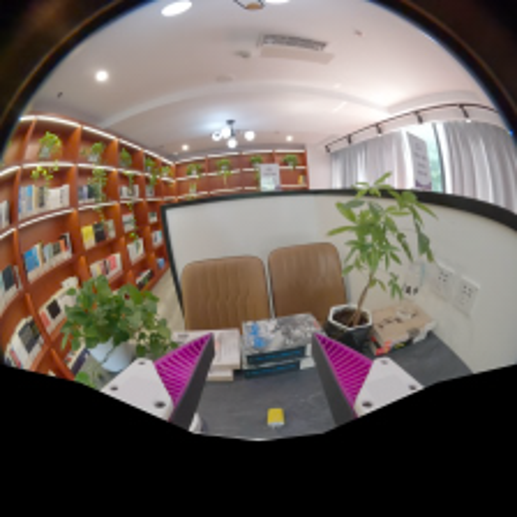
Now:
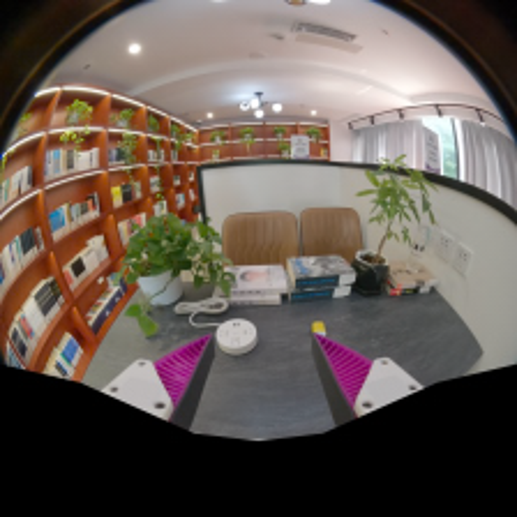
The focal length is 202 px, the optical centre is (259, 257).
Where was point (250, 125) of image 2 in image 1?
[226, 156]
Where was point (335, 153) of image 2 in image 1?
[314, 179]
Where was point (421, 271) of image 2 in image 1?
[415, 315]
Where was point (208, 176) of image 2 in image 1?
[174, 216]
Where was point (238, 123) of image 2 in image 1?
[214, 155]
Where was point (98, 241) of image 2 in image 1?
[72, 282]
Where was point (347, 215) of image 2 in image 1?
[324, 252]
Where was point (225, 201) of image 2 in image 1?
[191, 243]
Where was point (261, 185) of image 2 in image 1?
[230, 223]
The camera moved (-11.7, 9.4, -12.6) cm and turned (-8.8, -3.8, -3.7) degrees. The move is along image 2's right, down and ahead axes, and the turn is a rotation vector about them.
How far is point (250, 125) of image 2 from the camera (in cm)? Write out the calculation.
Same point in image 1: (226, 156)
Lens distortion: too large to triangulate
Depth ~ 410.3 cm
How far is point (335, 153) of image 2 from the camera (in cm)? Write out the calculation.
Same point in image 1: (314, 179)
Lens distortion: too large to triangulate
Depth ~ 411.8 cm
